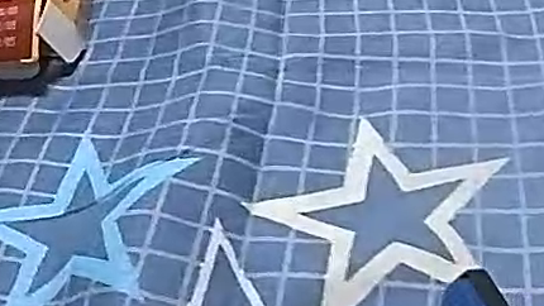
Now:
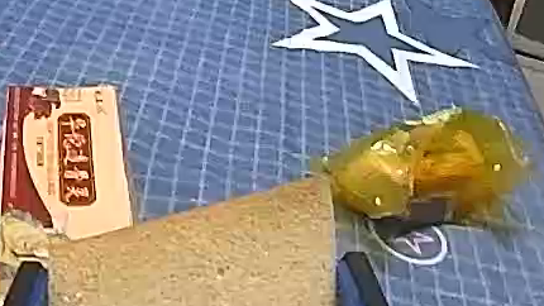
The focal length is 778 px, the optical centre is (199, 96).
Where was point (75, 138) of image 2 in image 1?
out of view
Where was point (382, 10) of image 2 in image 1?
out of view
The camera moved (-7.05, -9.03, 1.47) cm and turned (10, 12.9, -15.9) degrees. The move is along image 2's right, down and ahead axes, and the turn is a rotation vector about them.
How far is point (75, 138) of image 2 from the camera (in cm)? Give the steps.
Match in image 1: out of view, so can't triangulate
Estimated depth ≈ 33.7 cm
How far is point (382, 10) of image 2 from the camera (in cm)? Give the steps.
Match in image 1: out of view, so can't triangulate
Estimated depth ≈ 59.2 cm
